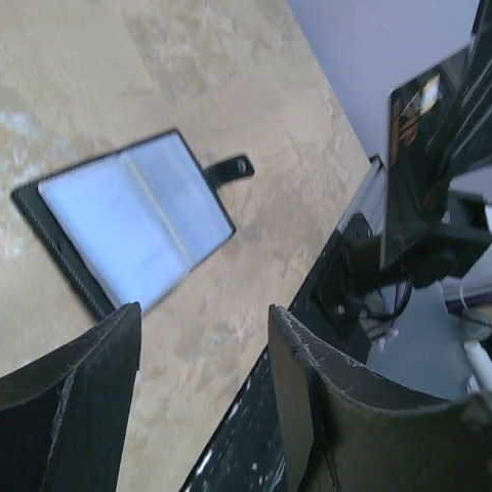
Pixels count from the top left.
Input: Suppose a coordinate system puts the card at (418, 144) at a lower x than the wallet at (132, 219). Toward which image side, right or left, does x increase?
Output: Left.
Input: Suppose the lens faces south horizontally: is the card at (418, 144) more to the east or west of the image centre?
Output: West.
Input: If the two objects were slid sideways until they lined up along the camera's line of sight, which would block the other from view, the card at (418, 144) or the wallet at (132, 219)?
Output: The card.
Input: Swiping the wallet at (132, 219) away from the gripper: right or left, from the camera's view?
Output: Left.
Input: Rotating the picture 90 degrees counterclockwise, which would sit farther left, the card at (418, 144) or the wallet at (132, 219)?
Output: The card.
